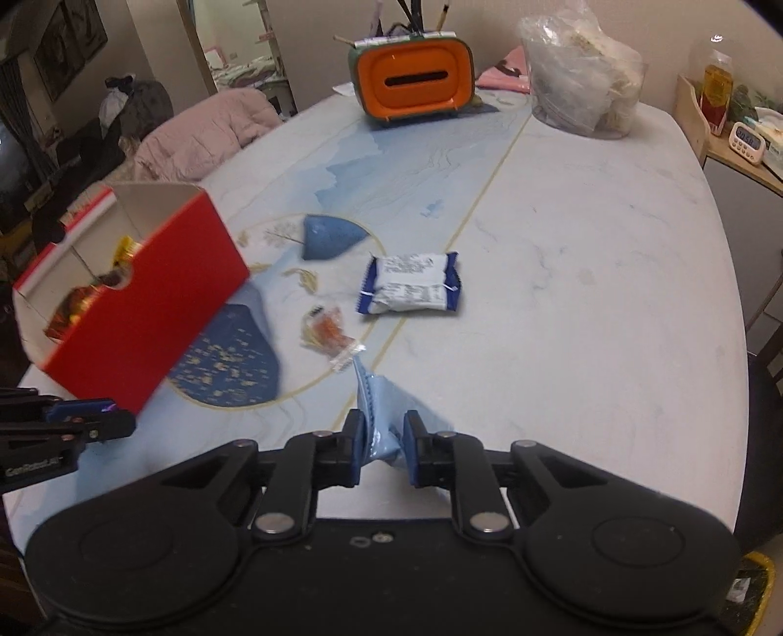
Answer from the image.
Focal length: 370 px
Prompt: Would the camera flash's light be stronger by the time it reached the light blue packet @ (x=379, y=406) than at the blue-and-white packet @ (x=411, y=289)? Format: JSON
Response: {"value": "yes"}

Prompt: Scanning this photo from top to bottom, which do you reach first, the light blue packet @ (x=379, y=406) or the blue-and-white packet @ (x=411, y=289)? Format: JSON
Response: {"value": "the blue-and-white packet"}

